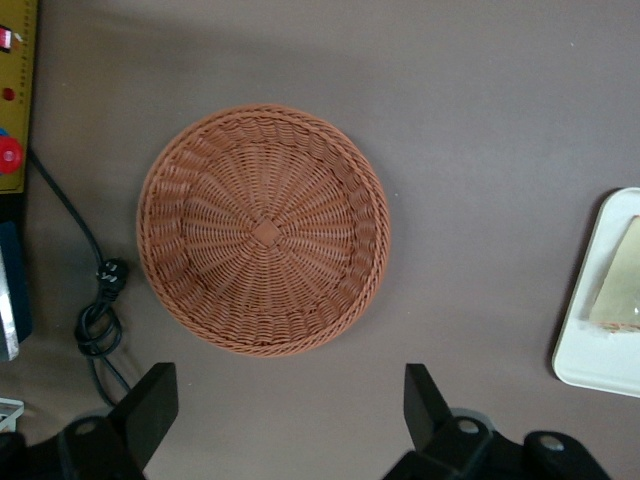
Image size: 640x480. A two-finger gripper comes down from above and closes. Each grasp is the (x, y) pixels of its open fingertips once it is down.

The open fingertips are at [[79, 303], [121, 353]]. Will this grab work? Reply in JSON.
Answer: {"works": true}

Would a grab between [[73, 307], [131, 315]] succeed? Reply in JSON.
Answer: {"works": true}

